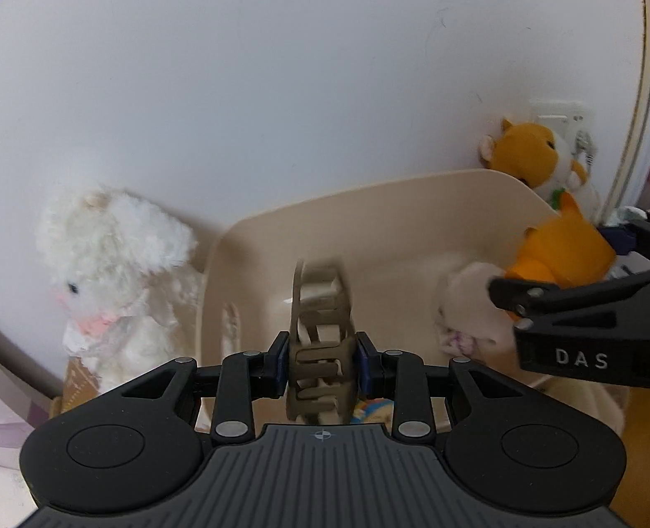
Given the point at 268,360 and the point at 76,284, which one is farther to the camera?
the point at 76,284

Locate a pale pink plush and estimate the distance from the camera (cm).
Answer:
(465,309), 23.8 cm

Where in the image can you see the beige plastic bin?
[366, 193]

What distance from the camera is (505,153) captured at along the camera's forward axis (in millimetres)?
263

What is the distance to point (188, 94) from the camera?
17.9 centimetres

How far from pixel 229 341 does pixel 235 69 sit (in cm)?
21.9

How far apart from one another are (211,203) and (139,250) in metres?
0.073

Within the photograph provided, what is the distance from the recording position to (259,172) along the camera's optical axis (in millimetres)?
248

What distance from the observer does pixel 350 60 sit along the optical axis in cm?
21.2

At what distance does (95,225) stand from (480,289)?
0.301 meters

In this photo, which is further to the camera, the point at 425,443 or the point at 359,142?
the point at 359,142

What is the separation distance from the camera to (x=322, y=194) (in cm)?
26.4

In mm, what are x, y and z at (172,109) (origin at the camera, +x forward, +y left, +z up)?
(177, 106, 108)

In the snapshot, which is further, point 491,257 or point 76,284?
point 491,257

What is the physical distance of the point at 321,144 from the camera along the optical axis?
0.259 meters

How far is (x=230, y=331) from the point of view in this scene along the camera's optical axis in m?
0.255

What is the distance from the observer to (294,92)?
0.223 meters

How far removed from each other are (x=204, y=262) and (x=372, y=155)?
18.1 centimetres

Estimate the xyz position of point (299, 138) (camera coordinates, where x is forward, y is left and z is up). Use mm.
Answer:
(249, 21, 107)

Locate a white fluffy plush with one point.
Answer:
[113,259]
